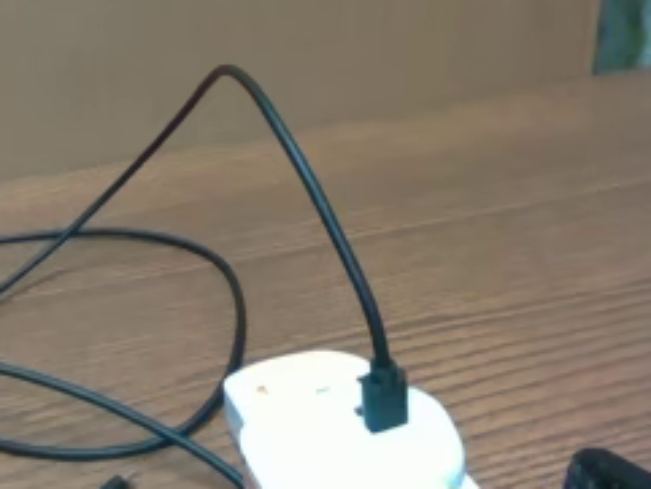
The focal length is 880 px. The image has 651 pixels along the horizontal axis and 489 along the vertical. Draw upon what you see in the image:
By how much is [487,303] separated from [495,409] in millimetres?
78

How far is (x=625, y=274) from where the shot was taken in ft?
1.57

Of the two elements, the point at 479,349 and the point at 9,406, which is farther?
the point at 479,349

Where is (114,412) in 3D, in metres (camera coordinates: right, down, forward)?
(-0.094, 0.074, 0.384)

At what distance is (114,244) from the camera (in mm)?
512

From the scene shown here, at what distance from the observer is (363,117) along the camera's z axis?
67.0cm

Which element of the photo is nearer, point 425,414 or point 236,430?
point 425,414

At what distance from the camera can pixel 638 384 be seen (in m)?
0.40

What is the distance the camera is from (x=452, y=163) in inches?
23.54

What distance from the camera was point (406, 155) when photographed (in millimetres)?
609

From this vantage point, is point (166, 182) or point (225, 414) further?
point (166, 182)

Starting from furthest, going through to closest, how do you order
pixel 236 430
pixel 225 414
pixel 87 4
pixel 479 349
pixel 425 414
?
pixel 87 4 → pixel 479 349 → pixel 225 414 → pixel 236 430 → pixel 425 414

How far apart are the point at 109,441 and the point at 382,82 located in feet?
1.26

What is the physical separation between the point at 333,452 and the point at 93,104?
383mm

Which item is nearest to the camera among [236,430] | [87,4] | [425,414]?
[425,414]

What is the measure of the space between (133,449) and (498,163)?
0.33m

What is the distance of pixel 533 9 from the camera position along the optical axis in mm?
687

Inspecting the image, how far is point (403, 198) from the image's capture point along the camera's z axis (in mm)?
554

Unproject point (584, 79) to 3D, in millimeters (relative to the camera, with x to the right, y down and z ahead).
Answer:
(192, -127, 714)

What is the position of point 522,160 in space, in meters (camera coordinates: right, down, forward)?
(0.121, -0.055, 0.594)

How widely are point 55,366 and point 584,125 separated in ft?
1.33

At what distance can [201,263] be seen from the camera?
1.615 ft

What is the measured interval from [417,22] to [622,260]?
25.3 centimetres
